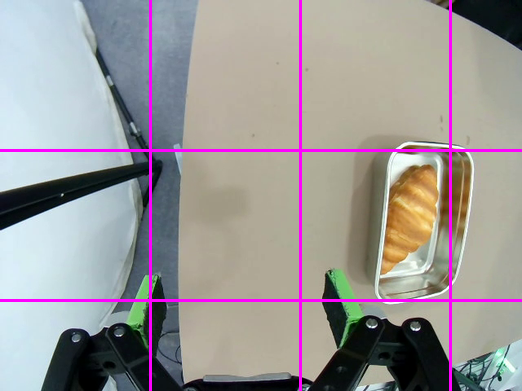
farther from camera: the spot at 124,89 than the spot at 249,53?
Yes.
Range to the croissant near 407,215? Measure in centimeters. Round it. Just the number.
30
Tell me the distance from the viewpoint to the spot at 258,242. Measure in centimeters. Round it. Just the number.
34
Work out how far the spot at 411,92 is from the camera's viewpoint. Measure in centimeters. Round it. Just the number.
32
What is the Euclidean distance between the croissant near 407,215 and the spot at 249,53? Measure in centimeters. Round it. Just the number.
25
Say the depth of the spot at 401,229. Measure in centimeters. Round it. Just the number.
31
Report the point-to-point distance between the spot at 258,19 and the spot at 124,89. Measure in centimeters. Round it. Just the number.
104
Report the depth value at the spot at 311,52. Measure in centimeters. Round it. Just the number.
30
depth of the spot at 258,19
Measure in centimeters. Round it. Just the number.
29
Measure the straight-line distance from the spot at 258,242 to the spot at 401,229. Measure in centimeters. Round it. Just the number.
17
